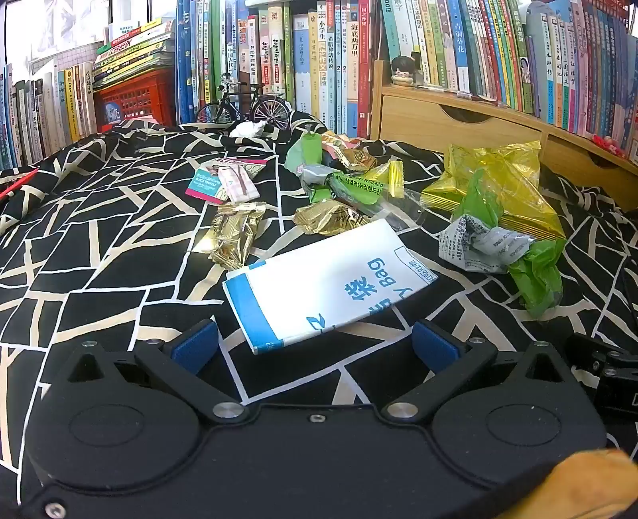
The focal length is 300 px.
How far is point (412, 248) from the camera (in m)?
0.21
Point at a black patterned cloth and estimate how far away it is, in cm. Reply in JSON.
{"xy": [100, 256], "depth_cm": 20.2}
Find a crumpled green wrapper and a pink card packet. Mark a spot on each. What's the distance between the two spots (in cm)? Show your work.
Crumpled green wrapper: at (530, 272), depth: about 15.3 cm
Pink card packet: at (235, 182), depth: about 26.2 cm
Gap across the image: about 22.3 cm
Depth gap = 26.2 - 15.3 = 10.9 cm
Total distance = sqrt(gap across the image^2 + depth gap^2) = sqrt(22.3^2 + 10.9^2) = 24.8 cm
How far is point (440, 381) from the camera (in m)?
0.07
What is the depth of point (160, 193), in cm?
28.9
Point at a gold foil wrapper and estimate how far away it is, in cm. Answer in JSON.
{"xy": [235, 236], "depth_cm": 18.4}
